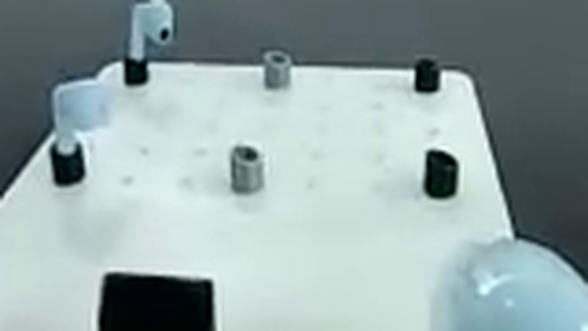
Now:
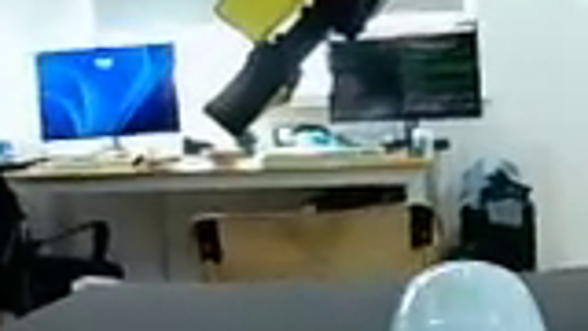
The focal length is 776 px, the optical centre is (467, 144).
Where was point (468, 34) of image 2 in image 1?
out of view
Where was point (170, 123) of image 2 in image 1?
out of view
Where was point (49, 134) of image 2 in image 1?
out of view
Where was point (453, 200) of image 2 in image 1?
out of view
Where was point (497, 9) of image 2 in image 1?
out of view
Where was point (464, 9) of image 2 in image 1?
out of view
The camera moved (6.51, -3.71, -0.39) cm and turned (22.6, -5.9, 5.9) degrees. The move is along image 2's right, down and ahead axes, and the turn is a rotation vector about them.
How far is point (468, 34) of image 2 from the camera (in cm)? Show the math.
Same point in image 1: out of view, so can't triangulate
Estimated depth ≈ 262.9 cm
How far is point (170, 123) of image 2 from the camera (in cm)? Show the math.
Same point in image 1: out of view, so can't triangulate
Estimated depth ≈ 274.3 cm
